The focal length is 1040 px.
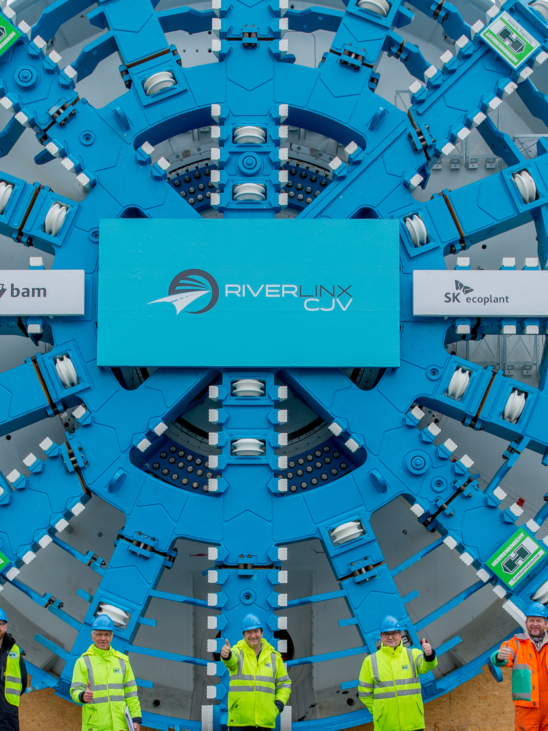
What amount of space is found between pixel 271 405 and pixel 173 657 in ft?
9.07

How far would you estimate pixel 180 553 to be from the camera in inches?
450

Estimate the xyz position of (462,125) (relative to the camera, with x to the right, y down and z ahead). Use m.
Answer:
(2.01, -2.55, 11.37)

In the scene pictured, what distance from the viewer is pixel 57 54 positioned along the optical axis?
1147cm

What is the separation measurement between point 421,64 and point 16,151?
15.5ft

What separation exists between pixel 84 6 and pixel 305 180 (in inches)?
125

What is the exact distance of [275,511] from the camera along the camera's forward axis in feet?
34.9

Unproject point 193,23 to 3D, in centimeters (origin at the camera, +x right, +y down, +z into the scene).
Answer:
(-92, -390, 1219)

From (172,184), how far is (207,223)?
1260 millimetres

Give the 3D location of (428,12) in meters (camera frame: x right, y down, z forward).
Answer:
(1.72, -3.93, 12.01)

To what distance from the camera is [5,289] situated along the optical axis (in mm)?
10967

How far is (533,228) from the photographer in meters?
12.3

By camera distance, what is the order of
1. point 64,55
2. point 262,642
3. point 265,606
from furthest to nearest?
1. point 64,55
2. point 265,606
3. point 262,642

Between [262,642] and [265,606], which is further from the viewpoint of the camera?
[265,606]

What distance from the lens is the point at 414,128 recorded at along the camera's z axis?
11350mm

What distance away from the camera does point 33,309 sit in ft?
35.9

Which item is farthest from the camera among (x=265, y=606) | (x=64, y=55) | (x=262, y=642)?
(x=64, y=55)

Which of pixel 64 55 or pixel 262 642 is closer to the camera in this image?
pixel 262 642

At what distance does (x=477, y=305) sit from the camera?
11.0 metres

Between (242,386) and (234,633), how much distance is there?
253 cm

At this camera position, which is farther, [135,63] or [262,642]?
[135,63]

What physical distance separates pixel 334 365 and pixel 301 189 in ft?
7.70

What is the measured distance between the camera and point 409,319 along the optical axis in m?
11.2
